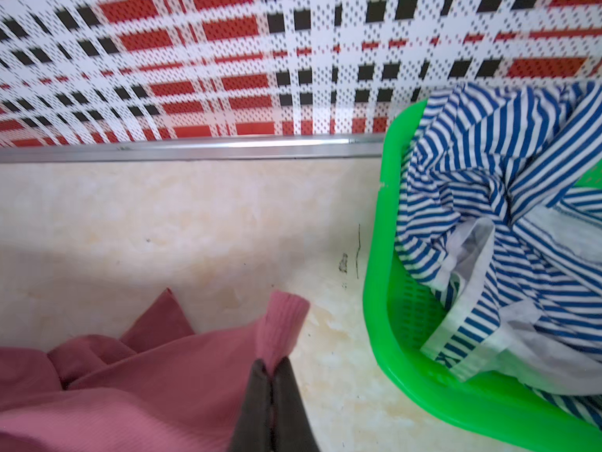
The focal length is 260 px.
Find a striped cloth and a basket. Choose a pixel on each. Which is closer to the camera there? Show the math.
Striped cloth: at (499, 229), depth ≈ 27.3 cm
Basket: at (489, 405), depth ≈ 16.1 cm
Comparison: 16.1 < 27.3
Answer: basket
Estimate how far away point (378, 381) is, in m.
0.25
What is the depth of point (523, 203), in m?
0.25
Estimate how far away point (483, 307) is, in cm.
21.9
